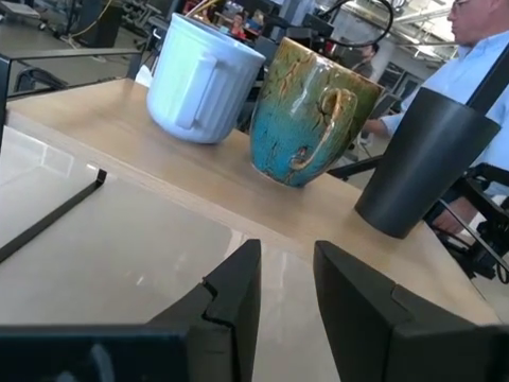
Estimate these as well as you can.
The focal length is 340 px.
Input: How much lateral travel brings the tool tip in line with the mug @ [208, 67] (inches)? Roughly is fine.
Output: left by 2 inches
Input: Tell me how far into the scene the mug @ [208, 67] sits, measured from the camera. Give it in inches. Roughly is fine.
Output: 10 inches
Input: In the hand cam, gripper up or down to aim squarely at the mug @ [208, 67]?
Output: up
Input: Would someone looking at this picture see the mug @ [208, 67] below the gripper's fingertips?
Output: no
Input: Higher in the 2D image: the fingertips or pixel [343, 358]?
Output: the fingertips
